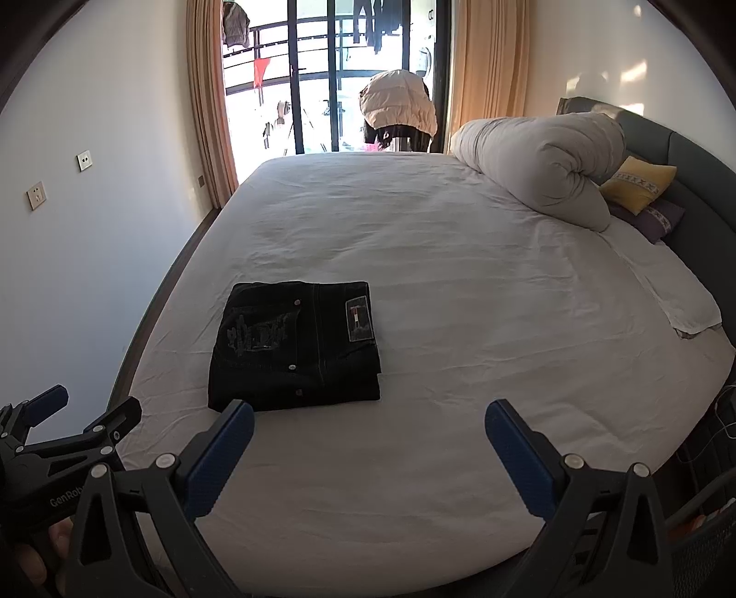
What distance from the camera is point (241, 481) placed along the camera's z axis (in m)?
0.323

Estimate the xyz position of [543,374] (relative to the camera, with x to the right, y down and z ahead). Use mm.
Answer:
(335, 107, 457)

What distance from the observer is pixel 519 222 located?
87.2 cm

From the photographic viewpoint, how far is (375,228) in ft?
2.620

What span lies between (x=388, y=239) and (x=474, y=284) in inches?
10.55

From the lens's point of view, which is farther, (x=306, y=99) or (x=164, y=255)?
(x=306, y=99)

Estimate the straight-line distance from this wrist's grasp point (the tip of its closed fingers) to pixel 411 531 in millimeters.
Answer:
289

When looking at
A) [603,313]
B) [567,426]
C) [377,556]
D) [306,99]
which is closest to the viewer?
[377,556]

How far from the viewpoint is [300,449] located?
1.188ft

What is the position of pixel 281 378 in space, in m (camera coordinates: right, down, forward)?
(-0.132, 0.093, 0.416)

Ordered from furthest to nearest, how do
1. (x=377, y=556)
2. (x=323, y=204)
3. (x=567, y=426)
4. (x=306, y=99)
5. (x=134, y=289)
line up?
(x=306, y=99), (x=134, y=289), (x=323, y=204), (x=567, y=426), (x=377, y=556)

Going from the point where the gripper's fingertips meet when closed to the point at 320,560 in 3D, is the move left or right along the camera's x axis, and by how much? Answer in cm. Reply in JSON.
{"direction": "left", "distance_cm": 6.0}

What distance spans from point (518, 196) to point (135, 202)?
2.362 m

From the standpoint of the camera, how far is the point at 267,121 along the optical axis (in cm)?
271.5

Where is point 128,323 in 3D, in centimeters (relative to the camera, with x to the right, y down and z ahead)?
(-165.5, 3.4, 145.3)

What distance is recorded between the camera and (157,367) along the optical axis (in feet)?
1.429

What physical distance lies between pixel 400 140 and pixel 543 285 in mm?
2142

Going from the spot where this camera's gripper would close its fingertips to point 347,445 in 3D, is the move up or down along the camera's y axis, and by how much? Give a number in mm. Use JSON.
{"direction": "down", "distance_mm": 142}

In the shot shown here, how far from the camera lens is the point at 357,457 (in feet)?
1.177

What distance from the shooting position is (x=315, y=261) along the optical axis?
2.247 ft

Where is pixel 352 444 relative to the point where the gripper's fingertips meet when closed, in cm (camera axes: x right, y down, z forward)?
(-2.2, 14.1, 24.4)

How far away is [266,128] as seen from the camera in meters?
2.777

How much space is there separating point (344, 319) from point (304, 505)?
1.007ft

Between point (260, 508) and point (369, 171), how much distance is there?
4.209 ft

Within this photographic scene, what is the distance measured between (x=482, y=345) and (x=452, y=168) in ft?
3.754

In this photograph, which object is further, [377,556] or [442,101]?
[442,101]

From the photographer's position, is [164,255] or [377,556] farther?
[164,255]
